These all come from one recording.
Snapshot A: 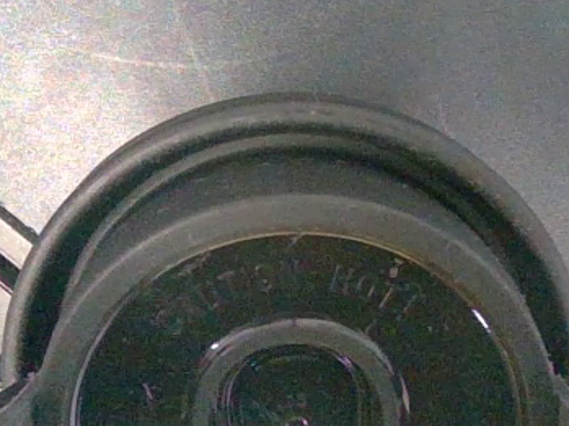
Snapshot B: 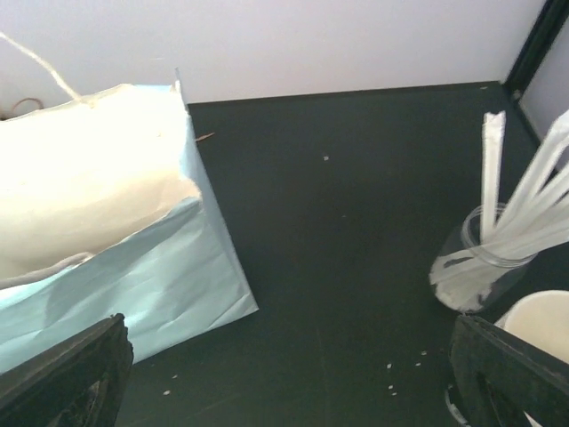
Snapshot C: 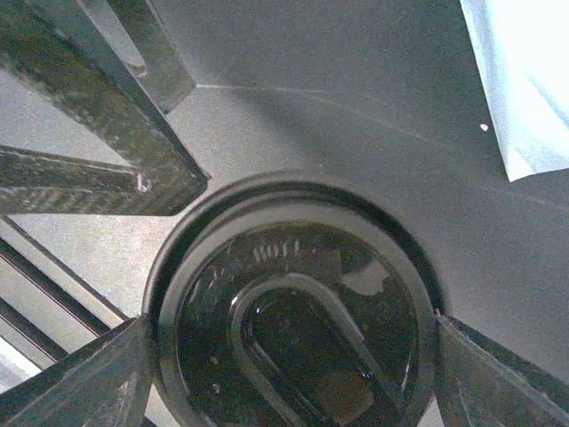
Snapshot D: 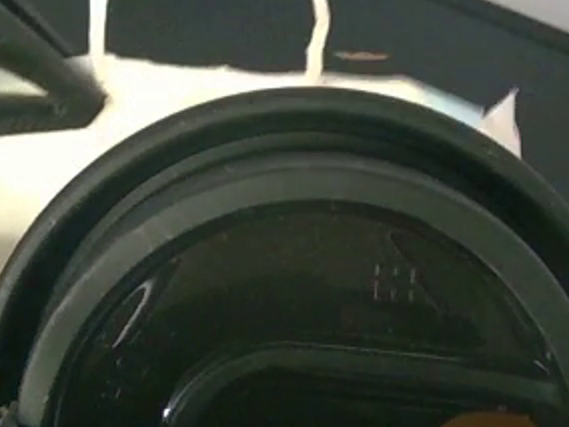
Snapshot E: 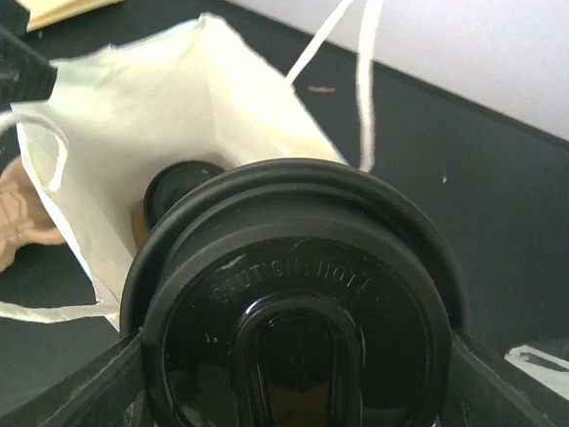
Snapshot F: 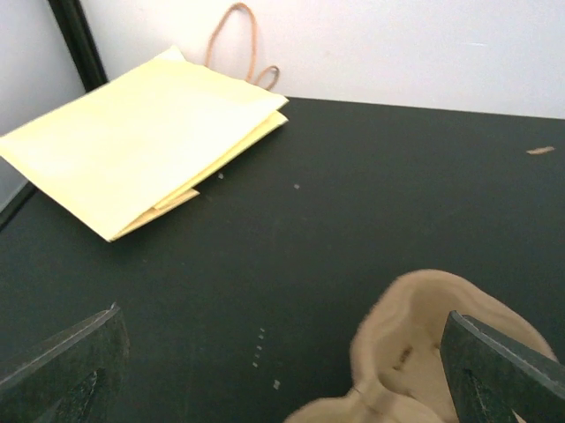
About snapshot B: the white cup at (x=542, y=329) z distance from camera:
0.232 meters
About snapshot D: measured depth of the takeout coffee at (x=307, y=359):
0.091 meters
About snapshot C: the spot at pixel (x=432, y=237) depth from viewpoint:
0.207 meters
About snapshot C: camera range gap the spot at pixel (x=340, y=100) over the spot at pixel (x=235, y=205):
0.111 meters
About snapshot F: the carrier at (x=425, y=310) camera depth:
0.232 meters
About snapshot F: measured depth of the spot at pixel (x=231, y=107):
0.412 meters
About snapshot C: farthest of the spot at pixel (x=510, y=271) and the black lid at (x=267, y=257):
The spot at pixel (x=510, y=271)
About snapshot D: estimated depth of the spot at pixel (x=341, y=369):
0.091 meters
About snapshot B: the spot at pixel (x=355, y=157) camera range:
0.543 meters
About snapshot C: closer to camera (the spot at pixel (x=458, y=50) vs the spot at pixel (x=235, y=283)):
The spot at pixel (x=235, y=283)
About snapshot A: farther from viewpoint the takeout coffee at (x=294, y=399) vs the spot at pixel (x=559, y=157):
The spot at pixel (x=559, y=157)
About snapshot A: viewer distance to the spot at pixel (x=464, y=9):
0.188 meters
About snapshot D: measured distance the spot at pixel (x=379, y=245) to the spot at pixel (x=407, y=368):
0.014 meters
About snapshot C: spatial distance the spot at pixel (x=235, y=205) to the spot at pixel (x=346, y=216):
0.030 meters
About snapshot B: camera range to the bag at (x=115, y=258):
0.208 meters
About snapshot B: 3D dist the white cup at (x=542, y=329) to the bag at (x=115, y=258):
0.281 meters
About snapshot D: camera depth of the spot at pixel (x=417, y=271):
0.091 meters
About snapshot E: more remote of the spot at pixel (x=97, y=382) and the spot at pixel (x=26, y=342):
The spot at pixel (x=26, y=342)
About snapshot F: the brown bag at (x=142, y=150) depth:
0.363 meters
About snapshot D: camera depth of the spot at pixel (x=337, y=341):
0.092 meters
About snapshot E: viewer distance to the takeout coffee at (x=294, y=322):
0.088 meters
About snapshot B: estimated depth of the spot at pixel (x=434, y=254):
0.441 meters
